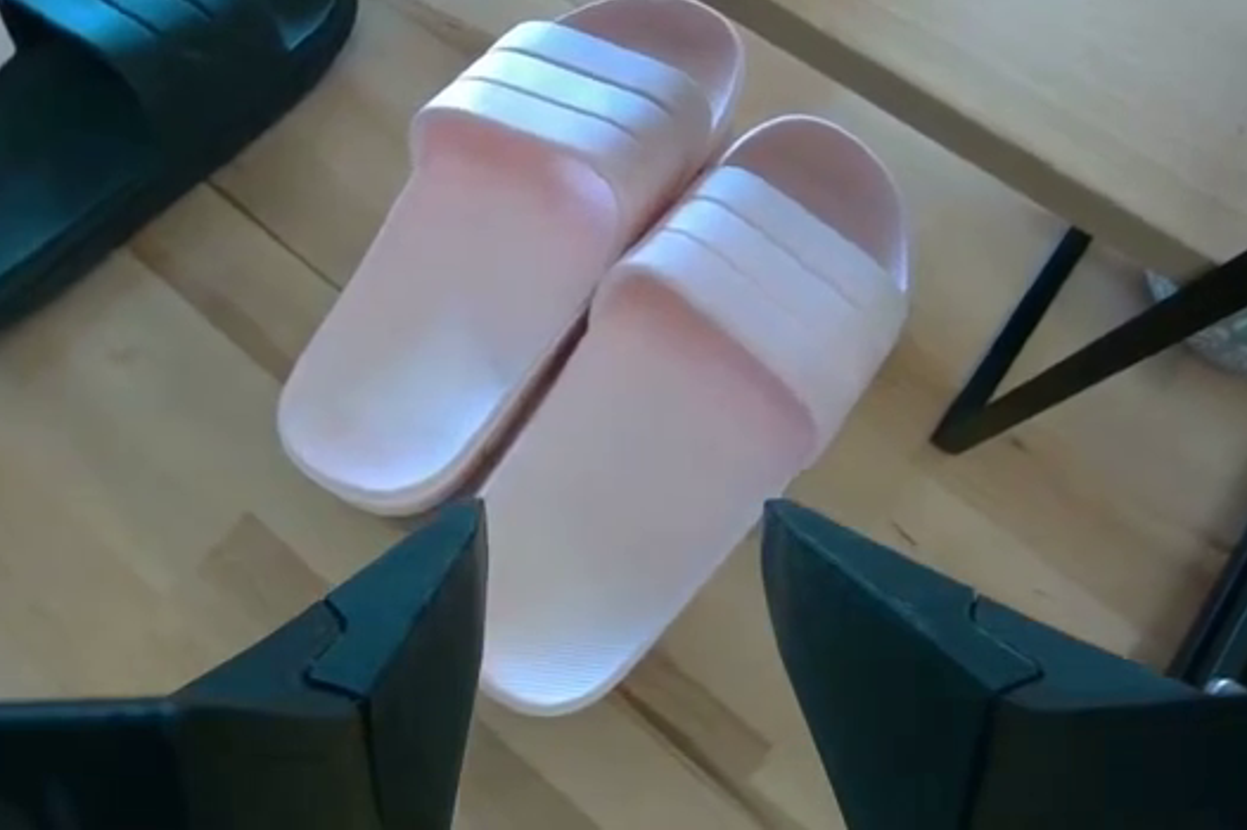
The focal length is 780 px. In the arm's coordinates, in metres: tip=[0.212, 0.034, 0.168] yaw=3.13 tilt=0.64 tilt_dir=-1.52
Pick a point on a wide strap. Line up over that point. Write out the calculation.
Wide strap: pixel (802, 307)
Spot straight below the gripper: (626, 587)
Gap right in the picture: about 0.060 m
Gap up in the picture: about 0.090 m
Picture right, in the arm's axes = (cos(yaw), sin(yaw)) = (cos(3.13), sin(3.13)) = (-1.000, 0.012)
Picture up, in the arm's axes = (-sin(yaw), cos(yaw)) = (-0.012, -1.000)
Move = gap right * picture right + gap up * picture up = 0.060 * (-1.000, 0.012) + 0.090 * (-0.012, -1.000) = (-0.061, -0.089) m
Target = tip + move = (0.212, 0.034) + (-0.061, -0.089) = (0.151, -0.055) m
Distance to move = sqrt((-0.061)^2 + (-0.089)^2) = 0.108 m
Lined up before the move (within 0.02 m)? 0.108 >= 0.02, so no
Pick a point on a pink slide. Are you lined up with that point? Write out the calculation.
Pink slide: pixel (565, 138)
Spot straight below the gripper: (626, 587)
Gap right in the picture: about -0.019 m
Gap up in the picture: about 0.156 m
Picture right, in the arm's axes = (cos(yaw), sin(yaw)) = (cos(3.13), sin(3.13)) = (-1.000, 0.012)
Picture up, in the arm's axes = (-sin(yaw), cos(yaw)) = (-0.012, -1.000)
Move = gap right * picture right + gap up * picture up = -0.019 * (-1.000, 0.012) + 0.156 * (-0.012, -1.000) = (0.017, -0.156) m
Target = tip + move = (0.212, 0.034) + (0.017, -0.156) = (0.229, -0.122) m
Distance to move = sqrt(0.017^2 + (-0.156)^2) = 0.157 m
Lined up (within 0.02 m)? 0.157 >= 0.02, so no
